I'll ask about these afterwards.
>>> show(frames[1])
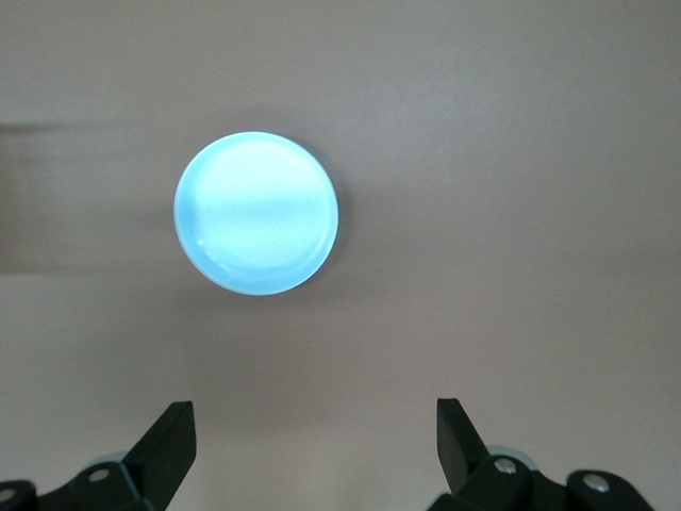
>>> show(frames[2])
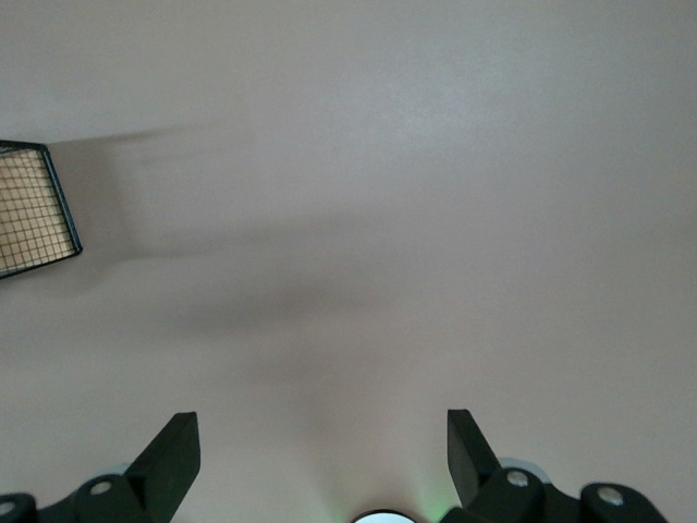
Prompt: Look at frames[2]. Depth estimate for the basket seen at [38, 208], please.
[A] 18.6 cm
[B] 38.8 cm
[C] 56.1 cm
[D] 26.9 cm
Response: [C]

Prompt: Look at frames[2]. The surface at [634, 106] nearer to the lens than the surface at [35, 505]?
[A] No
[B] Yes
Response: [A]

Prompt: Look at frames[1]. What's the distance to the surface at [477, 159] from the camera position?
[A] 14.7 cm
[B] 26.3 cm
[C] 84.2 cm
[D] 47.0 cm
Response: [D]

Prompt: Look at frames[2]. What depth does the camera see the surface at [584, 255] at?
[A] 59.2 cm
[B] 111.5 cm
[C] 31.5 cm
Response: [A]

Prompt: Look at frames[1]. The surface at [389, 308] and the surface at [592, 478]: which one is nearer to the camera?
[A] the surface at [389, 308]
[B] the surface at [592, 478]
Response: [B]

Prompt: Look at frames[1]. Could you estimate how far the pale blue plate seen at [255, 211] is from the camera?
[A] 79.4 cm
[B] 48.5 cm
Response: [B]

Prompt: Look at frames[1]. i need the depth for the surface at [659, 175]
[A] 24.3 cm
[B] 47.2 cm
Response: [B]

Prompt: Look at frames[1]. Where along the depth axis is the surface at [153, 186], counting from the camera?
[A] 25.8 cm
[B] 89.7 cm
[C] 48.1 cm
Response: [C]

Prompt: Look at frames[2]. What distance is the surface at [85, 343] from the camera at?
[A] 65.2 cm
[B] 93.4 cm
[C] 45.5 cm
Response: [A]

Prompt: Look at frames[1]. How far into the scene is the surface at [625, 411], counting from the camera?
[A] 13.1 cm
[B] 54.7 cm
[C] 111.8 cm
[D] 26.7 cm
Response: [B]

